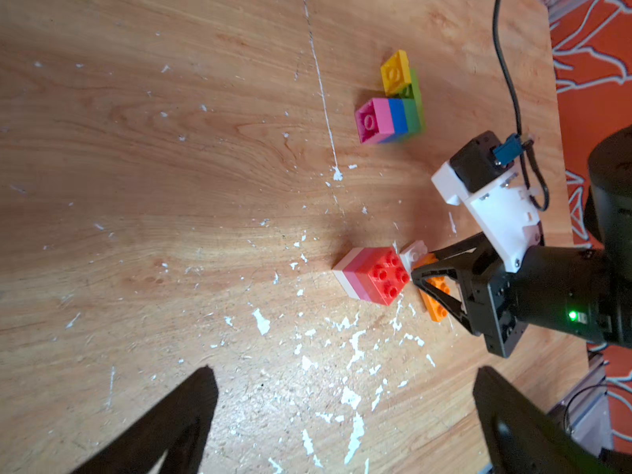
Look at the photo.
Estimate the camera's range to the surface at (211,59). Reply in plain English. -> It's roughly 0.212 meters from the lens.
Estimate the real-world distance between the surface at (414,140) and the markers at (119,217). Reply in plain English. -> I'd need a view that shows the markers, and this one doesn't.
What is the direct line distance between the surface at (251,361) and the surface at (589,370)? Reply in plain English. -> About 0.667 meters, straight-line.
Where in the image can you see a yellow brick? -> (394,70)
